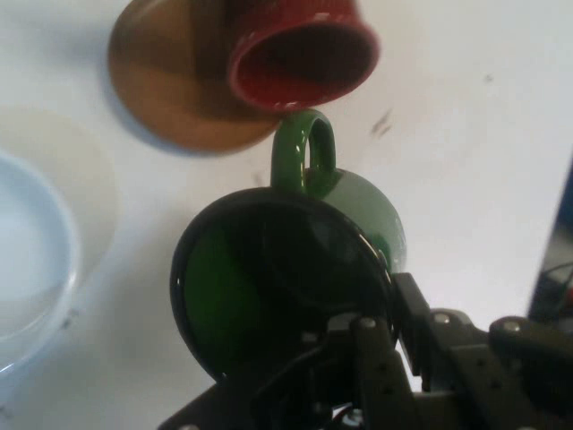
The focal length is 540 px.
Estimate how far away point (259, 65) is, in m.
0.384
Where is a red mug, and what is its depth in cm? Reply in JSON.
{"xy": [300, 49], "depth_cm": 39.9}
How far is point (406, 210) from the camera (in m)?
0.424
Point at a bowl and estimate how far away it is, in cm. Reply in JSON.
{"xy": [31, 259], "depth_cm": 38.5}
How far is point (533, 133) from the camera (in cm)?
45.1
